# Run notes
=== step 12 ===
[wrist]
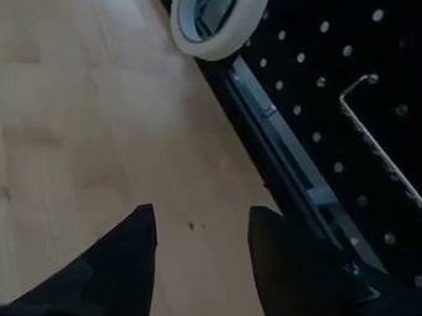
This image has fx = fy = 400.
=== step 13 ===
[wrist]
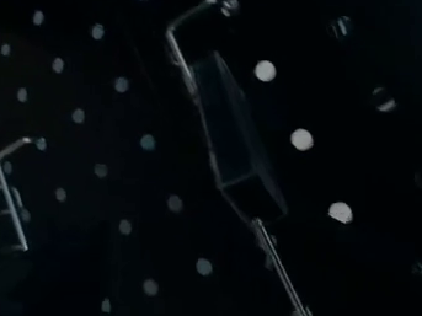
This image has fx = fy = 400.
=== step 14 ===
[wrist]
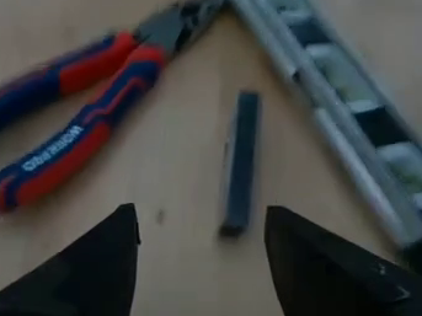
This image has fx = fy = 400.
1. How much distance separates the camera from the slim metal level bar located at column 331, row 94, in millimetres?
198 mm
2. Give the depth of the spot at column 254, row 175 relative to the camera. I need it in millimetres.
195 mm
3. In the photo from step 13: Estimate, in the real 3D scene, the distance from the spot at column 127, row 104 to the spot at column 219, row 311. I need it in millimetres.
107 mm
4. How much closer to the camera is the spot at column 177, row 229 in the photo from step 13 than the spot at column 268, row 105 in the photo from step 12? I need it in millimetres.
197 mm
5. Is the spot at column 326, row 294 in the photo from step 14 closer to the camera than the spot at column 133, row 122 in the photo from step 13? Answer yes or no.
Yes
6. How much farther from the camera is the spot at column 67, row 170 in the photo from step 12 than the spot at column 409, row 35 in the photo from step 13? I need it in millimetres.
131 mm
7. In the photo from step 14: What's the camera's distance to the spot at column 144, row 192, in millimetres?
184 mm
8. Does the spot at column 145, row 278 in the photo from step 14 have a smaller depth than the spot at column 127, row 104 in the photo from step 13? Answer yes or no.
Yes
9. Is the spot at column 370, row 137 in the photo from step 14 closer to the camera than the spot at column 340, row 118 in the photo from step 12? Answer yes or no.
Yes
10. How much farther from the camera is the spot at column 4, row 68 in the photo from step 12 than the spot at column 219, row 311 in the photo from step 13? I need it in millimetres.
138 mm
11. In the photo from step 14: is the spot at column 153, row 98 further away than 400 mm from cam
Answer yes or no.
No
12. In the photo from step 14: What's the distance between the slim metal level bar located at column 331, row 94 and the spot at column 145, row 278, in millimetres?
121 mm
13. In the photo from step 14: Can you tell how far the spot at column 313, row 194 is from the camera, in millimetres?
194 mm
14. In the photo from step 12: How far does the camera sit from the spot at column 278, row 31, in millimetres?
375 mm
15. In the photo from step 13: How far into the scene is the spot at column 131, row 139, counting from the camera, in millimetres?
196 mm
